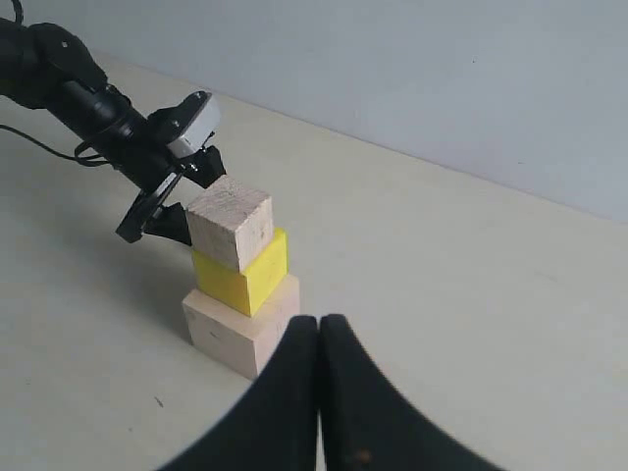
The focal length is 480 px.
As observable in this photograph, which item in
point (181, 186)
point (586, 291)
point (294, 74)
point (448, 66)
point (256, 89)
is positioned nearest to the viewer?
point (586, 291)

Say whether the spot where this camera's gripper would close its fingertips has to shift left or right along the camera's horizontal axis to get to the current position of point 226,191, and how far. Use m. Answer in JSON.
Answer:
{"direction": "left", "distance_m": 0.072}

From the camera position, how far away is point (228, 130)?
804mm

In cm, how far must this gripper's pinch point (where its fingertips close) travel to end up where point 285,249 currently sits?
32.6

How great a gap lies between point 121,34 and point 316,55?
1.437ft

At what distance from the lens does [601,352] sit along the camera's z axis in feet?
1.66

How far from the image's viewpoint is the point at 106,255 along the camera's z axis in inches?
23.76

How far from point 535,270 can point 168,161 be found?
0.44m

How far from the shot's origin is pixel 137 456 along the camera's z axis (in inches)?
17.00

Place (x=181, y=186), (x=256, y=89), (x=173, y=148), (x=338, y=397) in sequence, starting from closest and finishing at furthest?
(x=338, y=397), (x=173, y=148), (x=181, y=186), (x=256, y=89)

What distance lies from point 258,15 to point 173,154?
0.38 m

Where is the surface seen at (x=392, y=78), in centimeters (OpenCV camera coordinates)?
(11.2, -19.6, 68.5)

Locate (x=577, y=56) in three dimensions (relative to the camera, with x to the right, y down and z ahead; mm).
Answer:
(297, -181, 547)

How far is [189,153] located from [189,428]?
25.4 cm

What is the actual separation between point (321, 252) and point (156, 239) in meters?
0.21

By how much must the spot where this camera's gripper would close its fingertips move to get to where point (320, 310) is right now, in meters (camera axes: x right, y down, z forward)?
(0.007, 0.070, 0.421)

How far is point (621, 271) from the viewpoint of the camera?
1.924ft

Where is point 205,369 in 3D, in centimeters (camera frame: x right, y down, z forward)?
(-10.8, 15.3, 49.1)

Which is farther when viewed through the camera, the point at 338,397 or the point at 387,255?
the point at 387,255

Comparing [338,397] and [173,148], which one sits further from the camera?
[173,148]

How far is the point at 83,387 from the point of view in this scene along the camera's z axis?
18.86 inches

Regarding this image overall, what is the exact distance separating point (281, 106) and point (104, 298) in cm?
43.6

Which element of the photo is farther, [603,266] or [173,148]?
[603,266]

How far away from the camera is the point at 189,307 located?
449 millimetres

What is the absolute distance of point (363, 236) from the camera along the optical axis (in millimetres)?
625

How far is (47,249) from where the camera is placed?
610 millimetres

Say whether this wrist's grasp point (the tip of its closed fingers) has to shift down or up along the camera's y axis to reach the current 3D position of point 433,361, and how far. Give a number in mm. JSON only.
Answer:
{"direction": "down", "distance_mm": 113}
